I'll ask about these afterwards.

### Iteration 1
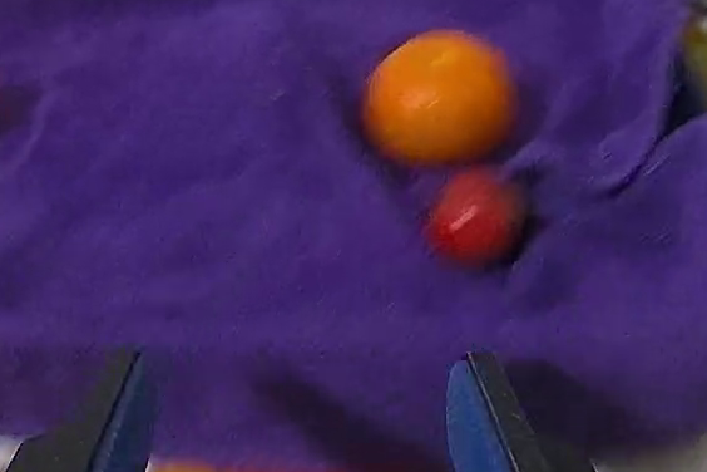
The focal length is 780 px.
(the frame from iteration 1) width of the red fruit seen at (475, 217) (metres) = 0.022

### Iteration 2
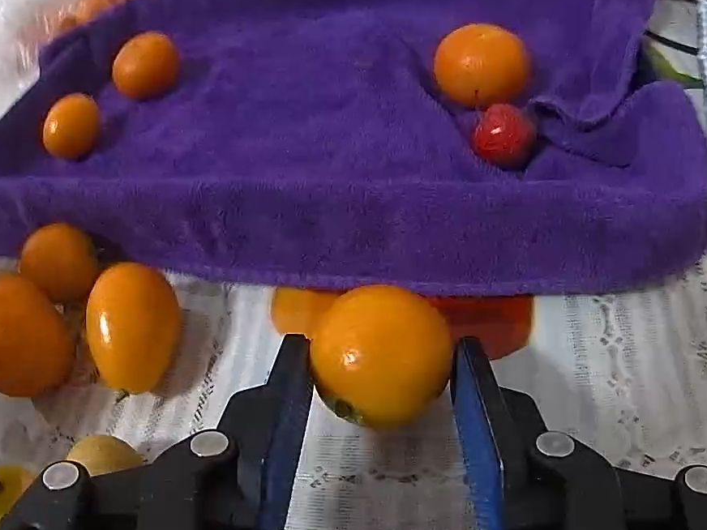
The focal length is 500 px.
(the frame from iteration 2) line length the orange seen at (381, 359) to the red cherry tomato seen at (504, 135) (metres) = 0.097
